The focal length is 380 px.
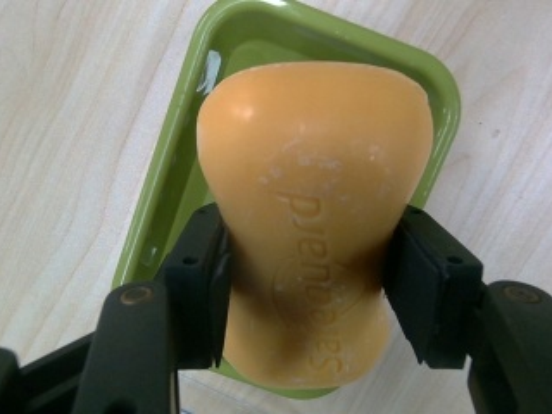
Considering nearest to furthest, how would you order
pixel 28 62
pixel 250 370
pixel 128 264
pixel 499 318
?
pixel 499 318
pixel 250 370
pixel 128 264
pixel 28 62

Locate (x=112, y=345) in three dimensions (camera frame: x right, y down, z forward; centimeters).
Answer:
(-2.4, 2.1, 5.5)

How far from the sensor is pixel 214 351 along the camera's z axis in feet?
0.24

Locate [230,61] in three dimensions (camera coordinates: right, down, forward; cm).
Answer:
(-1.7, -5.4, 13.7)

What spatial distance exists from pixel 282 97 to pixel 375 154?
2.0cm

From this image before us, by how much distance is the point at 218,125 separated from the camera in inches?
2.81

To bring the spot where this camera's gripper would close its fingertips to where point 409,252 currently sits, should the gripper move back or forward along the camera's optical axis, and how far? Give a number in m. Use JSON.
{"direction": "back", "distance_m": 0.032}

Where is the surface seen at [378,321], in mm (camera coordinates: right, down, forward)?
(25, 28, 93)

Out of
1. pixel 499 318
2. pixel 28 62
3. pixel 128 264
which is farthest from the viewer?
pixel 28 62

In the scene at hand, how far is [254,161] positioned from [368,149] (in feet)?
0.07

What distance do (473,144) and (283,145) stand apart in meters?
0.12

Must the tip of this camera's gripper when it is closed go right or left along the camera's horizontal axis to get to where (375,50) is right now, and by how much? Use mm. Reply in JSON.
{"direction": "right", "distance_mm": 24}

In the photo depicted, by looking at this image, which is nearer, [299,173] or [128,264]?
[299,173]

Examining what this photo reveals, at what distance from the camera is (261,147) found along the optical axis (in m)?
0.07

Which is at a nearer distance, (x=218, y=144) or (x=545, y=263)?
(x=218, y=144)

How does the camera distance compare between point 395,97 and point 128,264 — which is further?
point 128,264

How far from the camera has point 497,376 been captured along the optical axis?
0.211 feet

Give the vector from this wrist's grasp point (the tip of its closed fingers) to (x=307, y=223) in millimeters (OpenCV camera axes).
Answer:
(-2, -4, -40)

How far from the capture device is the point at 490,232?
0.16m

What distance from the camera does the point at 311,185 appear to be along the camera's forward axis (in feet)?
0.23

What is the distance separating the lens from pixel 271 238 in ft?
0.25

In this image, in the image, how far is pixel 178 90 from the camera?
4.80 inches

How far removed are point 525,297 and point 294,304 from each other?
0.04 meters

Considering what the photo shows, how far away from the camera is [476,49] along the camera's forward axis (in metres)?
0.15

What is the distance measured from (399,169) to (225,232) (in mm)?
40

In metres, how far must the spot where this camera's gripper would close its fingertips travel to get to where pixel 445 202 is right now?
0.08
